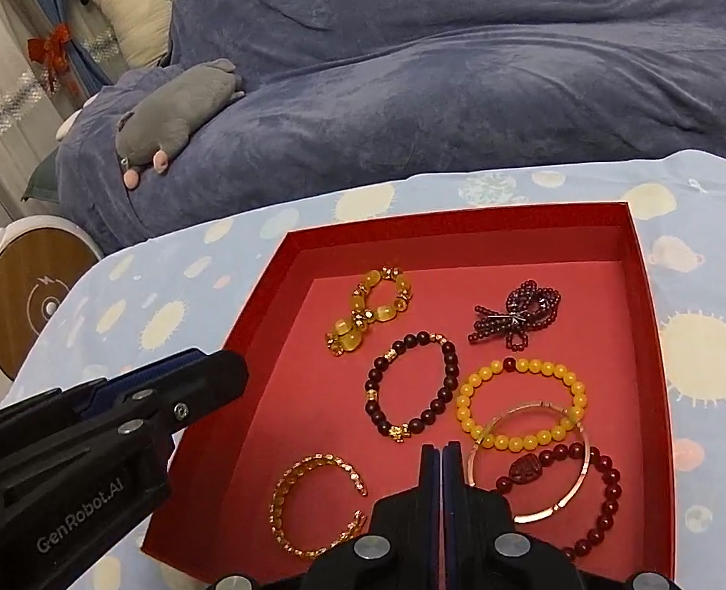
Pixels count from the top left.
Q1. How far away does the red tray at 649,327 sit from the point where this was shot?
A. 4.0 cm B. 17.4 cm C. 8.3 cm D. 1.9 cm
A1. B

Q2. What's the depth of the point at 303,60 in this frame?
A. 123.0 cm B. 173.5 cm C. 61.8 cm D. 87.2 cm
A2. A

Q3. Are the camera and the gold open cuff at 315,505 separated by more than 35 cm?
A. Yes B. No
A3. B

Q4. Give me the range from the camera to the point at 130,463.
A. 8.3 cm B. 12.9 cm
A4. A

Q5. Work out how far the point at 270,161 is from the camera's viewpoint.
A. 143.3 cm B. 91.0 cm
A5. B

